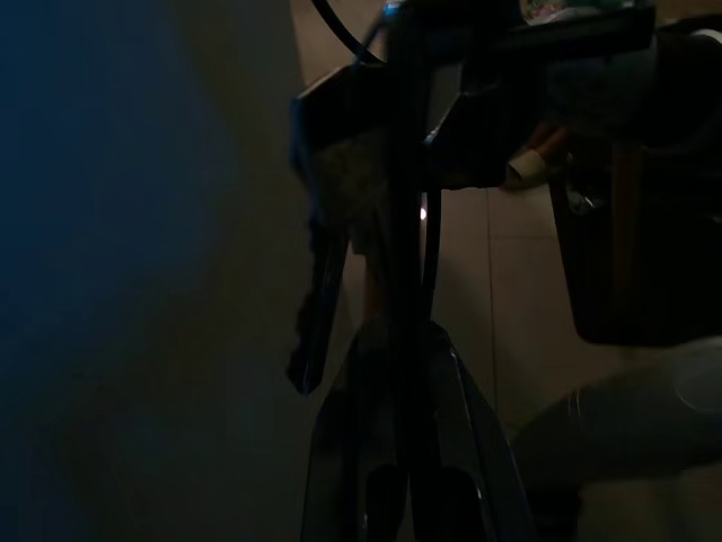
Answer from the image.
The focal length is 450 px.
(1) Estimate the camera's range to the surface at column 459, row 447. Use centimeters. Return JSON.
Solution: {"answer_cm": 6.9}
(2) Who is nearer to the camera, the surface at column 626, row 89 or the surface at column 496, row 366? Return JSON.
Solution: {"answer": "surface at column 626, row 89"}
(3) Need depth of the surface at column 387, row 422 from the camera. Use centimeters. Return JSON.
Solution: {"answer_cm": 7.3}
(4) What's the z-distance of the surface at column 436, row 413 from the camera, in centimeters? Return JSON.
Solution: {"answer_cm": 7.3}
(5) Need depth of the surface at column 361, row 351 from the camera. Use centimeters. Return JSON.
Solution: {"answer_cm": 8.6}
